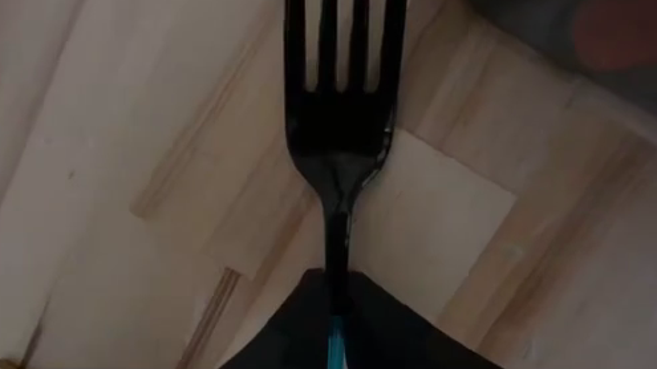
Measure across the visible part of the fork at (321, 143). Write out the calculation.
Physical size ≈ 2.2 cm
Endpoints: (286, 142), (388, 147)
Size in pixels = √((388 − 286)² + (147 − 142)²) = 102 px
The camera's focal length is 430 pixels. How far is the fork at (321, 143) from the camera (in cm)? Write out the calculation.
Depth = focal length × physical size / size in pixels = 430 × 2.2 / 102 = 9.3 cm
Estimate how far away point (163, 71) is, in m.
0.10
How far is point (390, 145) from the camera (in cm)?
9.7
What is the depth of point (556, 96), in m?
0.09
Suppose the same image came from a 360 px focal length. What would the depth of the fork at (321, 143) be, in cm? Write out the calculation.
Depth = focal length × physical size / size in pixels = 360 × 2.2 / 102 = 7.8 cm
